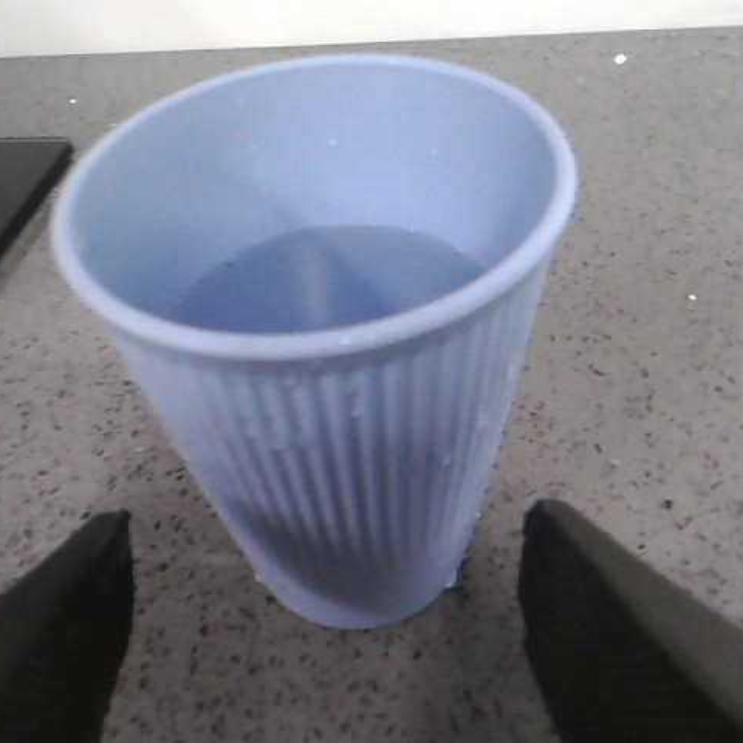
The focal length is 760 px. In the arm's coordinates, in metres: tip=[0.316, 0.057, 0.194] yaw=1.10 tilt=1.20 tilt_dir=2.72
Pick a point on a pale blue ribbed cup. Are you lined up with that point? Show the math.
Pale blue ribbed cup: pixel (338, 445)
Where the gripper would land if it went straight down: (383, 736)
Error right in the picture ≈ 0.004 m
Error up in the picture ≈ 0.009 m
Picture right, in the arm's axes = (cos(yaw), sin(yaw)) = (cos(1.10), sin(1.10)) = (0.454, 0.891)
Picture up, in the arm's axes = (-sin(yaw), cos(yaw)) = (-0.891, 0.454)
Move = error right × picture right + error up × picture up = 0.004 × (0.454, 0.891) + 0.009 × (-0.891, 0.454) = (-0.006, 0.008) m
Target = tip + move = (0.316, 0.057) + (-0.006, 0.008) = (0.310, 0.065) m
Length of the move = √((-0.006)² + 0.008²) = 0.010 m
Lined up (within 0.02 m)? 0.010 < 0.02, so yes
